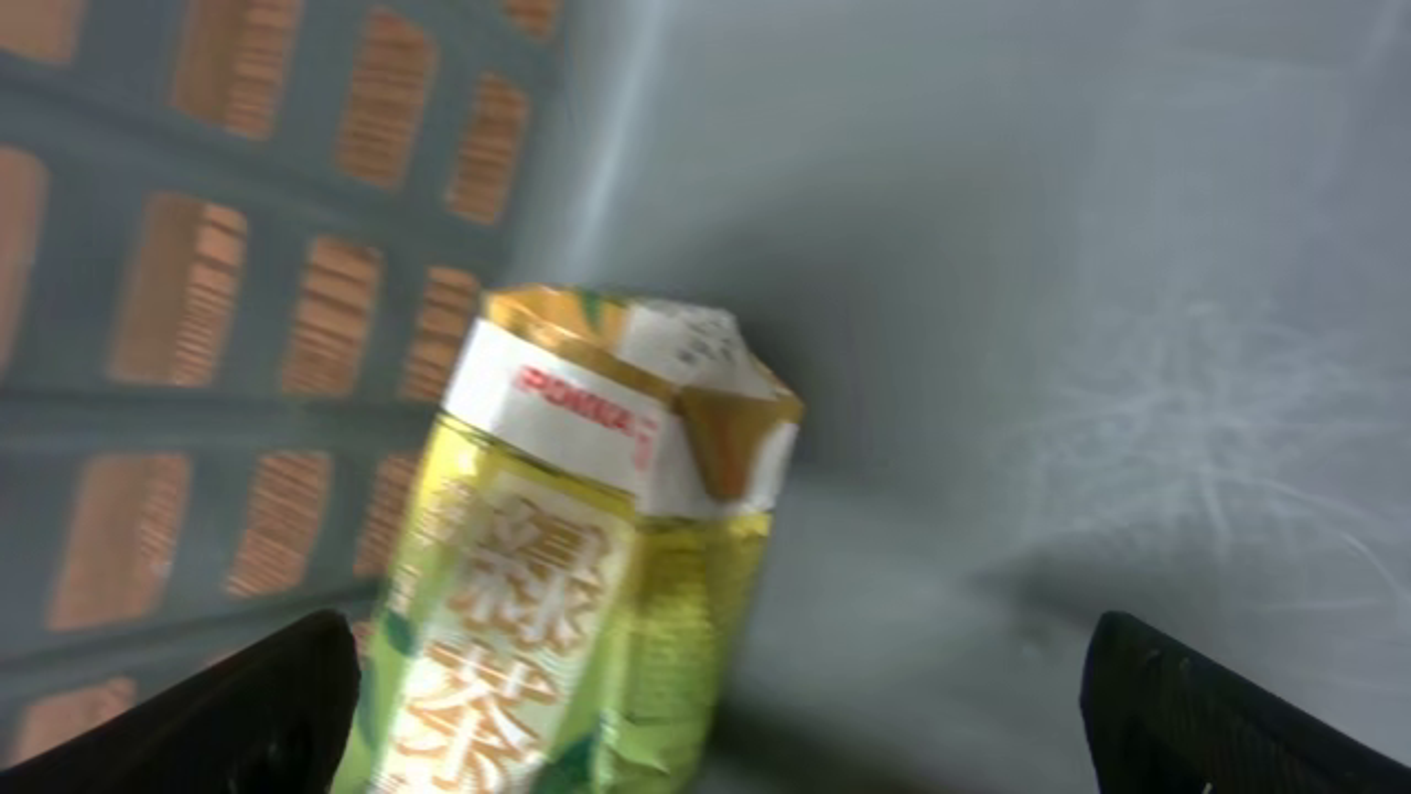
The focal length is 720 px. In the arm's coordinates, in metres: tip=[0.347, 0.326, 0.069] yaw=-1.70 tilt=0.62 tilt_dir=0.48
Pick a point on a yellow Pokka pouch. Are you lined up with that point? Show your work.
Yellow Pokka pouch: pixel (580, 548)
Spot straight below the gripper: (794, 586)
Gap right in the image ≈ -0.027 m
Gap up in the image ≈ 0.011 m
Image right, in the arm's axes = (cos(yaw), sin(yaw)) = (cos(-1.70), sin(-1.70)) = (-0.129, -0.992)
Image up, in the arm's axes = (-sin(yaw), cos(yaw)) = (0.992, -0.129)
Move = gap right · image right + gap up · image up = -0.027 · (-0.129, -0.992) + 0.011 · (0.992, -0.129) = (0.014, 0.025) m
Goal = tip + move = (0.347, 0.326) + (0.014, 0.025) = (0.361, 0.351) m
Length of the move = √(0.014² + 0.025²) = 0.029 m
Lined up (within 0.02 m)? 0.029 ≥ 0.02, so no
